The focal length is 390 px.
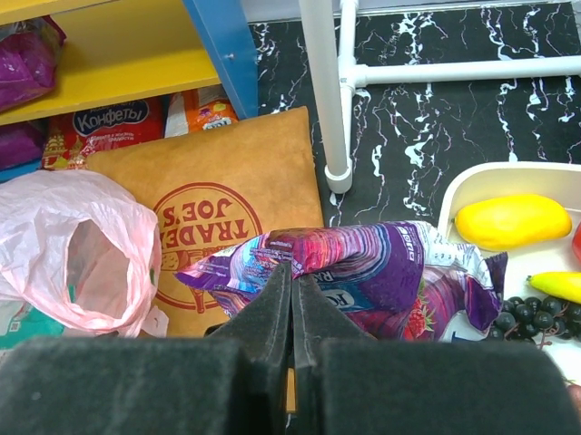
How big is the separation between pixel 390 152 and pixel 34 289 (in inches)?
17.80

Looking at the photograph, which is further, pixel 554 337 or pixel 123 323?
pixel 554 337

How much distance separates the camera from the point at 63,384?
0.03 metres

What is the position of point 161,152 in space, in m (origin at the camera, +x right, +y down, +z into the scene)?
(-0.177, -0.089, 0.542)

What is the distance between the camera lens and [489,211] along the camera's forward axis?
437 mm

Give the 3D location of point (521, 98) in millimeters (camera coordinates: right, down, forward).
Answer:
(330, -171, 554)

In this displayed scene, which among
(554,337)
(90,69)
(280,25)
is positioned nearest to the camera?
(554,337)

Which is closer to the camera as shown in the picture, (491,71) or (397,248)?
(397,248)

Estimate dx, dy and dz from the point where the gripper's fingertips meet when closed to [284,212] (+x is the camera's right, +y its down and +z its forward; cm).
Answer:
(-0.8, -2.7, 35.1)

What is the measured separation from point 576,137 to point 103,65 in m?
0.64

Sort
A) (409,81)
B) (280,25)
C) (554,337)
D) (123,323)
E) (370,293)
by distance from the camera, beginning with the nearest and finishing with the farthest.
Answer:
(370,293), (123,323), (554,337), (409,81), (280,25)

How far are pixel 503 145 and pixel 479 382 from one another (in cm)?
58.0

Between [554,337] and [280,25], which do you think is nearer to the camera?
[554,337]

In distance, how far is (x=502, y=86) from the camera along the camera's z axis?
1.867 ft

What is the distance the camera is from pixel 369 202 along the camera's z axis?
0.53m

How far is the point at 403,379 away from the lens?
3.2 cm

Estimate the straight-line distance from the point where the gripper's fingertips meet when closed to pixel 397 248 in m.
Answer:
0.04

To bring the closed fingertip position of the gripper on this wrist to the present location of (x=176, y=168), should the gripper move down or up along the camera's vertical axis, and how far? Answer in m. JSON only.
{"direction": "up", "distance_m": 0.086}

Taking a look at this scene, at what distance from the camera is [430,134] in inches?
21.99

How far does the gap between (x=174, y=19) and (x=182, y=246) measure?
32.0 cm

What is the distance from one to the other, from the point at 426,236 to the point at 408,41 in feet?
1.90

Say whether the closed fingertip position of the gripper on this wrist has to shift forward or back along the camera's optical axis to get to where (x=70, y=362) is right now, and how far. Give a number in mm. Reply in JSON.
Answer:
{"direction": "back", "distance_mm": 116}

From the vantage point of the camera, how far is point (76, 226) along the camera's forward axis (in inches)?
14.90

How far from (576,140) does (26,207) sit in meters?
0.65

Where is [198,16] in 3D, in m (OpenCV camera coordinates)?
(-0.096, -0.211, 0.414)

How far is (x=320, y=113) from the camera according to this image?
15.91 inches

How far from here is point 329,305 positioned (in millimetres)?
101
